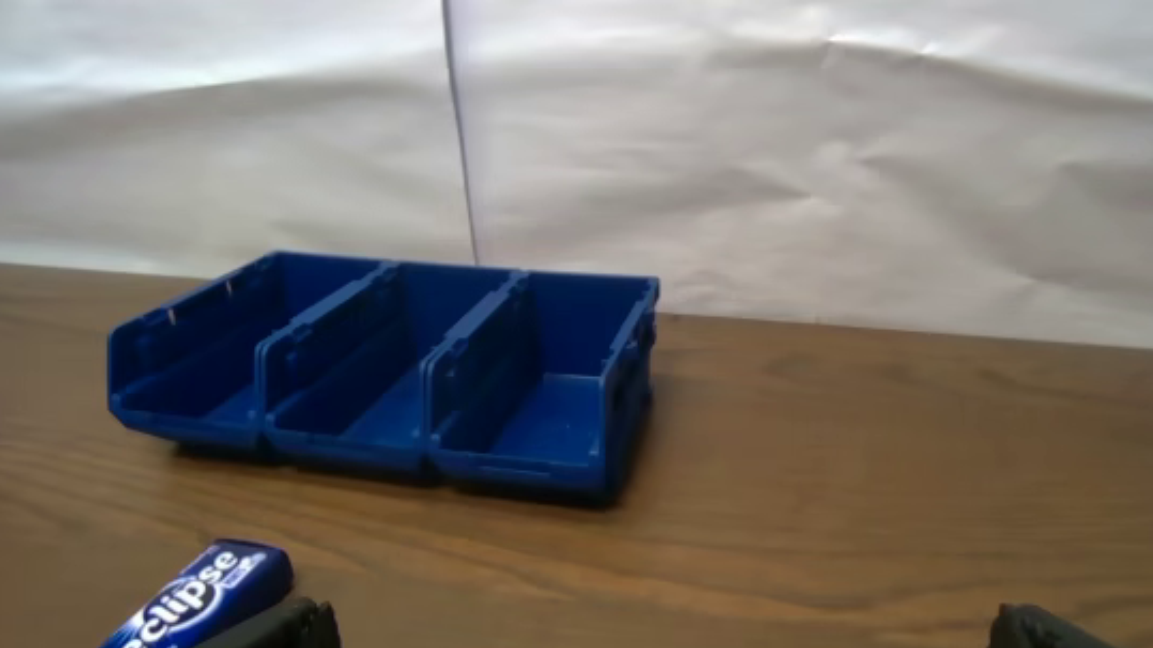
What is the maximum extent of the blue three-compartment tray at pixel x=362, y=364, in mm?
305 millimeters
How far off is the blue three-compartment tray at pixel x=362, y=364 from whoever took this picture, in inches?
18.0 inches
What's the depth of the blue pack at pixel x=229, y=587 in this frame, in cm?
29.7 centimeters
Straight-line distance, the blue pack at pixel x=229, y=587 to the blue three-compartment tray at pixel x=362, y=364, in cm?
18.9 centimeters
